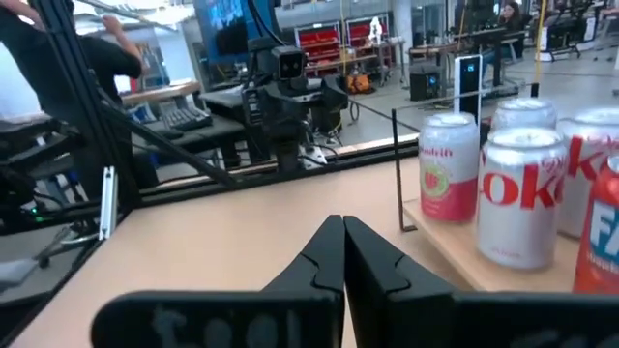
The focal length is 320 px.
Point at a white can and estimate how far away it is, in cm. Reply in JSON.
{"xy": [525, 151], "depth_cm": 25.4}
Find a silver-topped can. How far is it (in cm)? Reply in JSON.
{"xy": [523, 111], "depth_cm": 36.3}
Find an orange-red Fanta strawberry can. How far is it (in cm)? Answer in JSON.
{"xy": [596, 280], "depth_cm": 20.9}
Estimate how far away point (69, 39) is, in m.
0.56
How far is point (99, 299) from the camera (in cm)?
42.9
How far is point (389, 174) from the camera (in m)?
0.68
